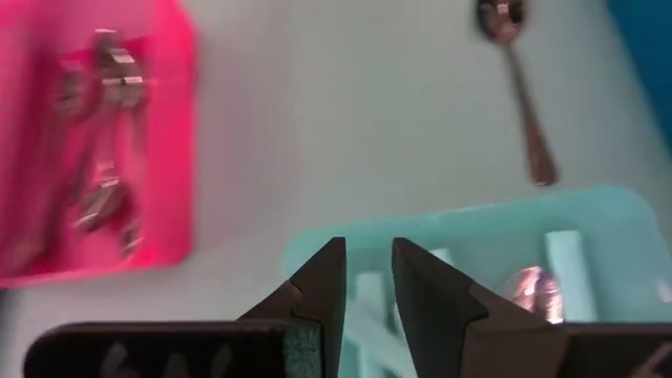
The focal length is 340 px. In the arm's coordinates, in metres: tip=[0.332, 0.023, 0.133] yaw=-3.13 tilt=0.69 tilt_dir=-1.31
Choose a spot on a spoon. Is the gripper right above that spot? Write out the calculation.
Spoon: at (530, 289)
Where the gripper would land: (395, 278)
Offset right in the picture ≈ 0.088 m
Offset up in the picture ≈ -0.009 m
Picture right, in the arm's axes = (cos(yaw), sin(yaw)) = (cos(-3.13), sin(-3.13)) = (-1.000, -0.012)
Picture up, in the arm's axes = (-sin(yaw), cos(yaw)) = (0.012, -1.000)
Move = offset right * picture right + offset up * picture up = 0.088 * (-1.000, -0.012) + (-0.009) * (0.012, -1.000) = (-0.088, 0.008) m
Goal = tip + move = (0.332, 0.023) + (-0.088, 0.008) = (0.244, 0.031) m
Distance to move = sqrt((-0.088)^2 + 0.008^2) = 0.088 m
Lined up (within 0.02 m)? 0.088 >= 0.02, so no
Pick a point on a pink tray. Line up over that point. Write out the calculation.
Pink tray: at (49, 26)
Where the gripper would land: (395, 278)
Offset right in the picture ≈ -0.309 m
Offset up in the picture ≈ 0.236 m
Picture right, in the arm's axes = (cos(yaw), sin(yaw)) = (cos(-3.13), sin(-3.13)) = (-1.000, -0.012)
Picture up, in the arm's axes = (-sin(yaw), cos(yaw)) = (0.012, -1.000)
Move = offset right * picture right + offset up * picture up = -0.309 * (-1.000, -0.012) + 0.236 * (0.012, -1.000) = (0.312, -0.232) m
Goal = tip + move = (0.332, 0.023) + (0.312, -0.232) = (0.644, -0.209) m
Distance to move = sqrt(0.312^2 + (-0.232)^2) = 0.389 m
Lined up already (within 0.02 m)? 0.389 >= 0.02, so no
